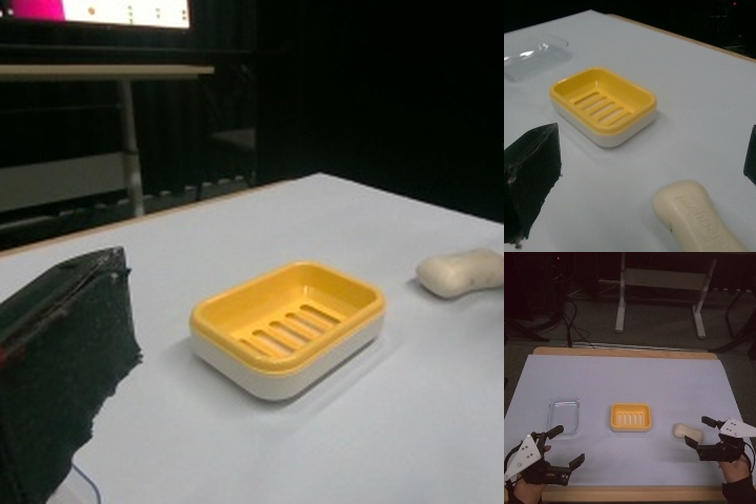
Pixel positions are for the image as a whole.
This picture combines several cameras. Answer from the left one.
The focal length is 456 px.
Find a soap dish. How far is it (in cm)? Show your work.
Location: (290, 324)
Opposite edges: (212, 365), (379, 290)
Apparent size = √((379 - 212)² + (365 - 290)²) = 183 px
Physical size ≈ 13.4 cm
Distance from the camera = focal length · physical size / apparent size = 456 · 13.4 / 183 = 33.4 cm
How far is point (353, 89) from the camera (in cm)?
99.1
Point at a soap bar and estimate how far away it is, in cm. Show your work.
Location: (467, 271)
Opposite edges: (461, 253), (468, 292)
Apparent size = √((468 - 461)² + (292 - 253)²) = 40 px
Physical size ≈ 3.7 cm
Distance from the camera = focal length · physical size / apparent size = 456 · 3.7 / 40 = 42.2 cm
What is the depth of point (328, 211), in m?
0.623
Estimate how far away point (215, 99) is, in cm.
234.5
